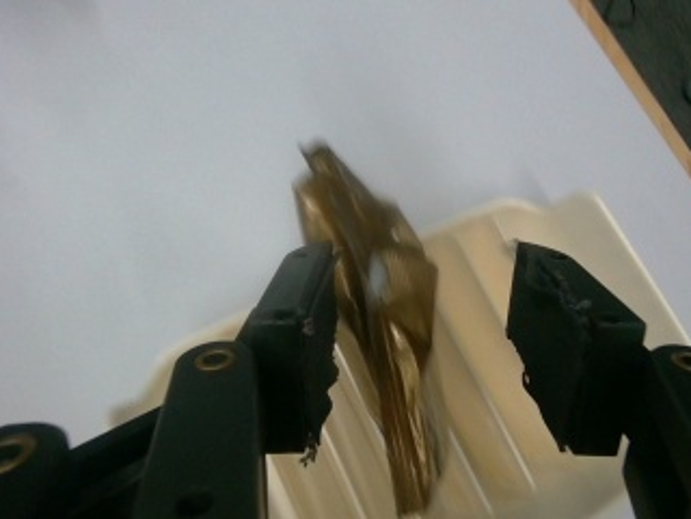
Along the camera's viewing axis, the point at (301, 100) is 0.32 metres out.
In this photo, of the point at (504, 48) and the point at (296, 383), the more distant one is the point at (504, 48).
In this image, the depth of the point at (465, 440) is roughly 0.22 metres.
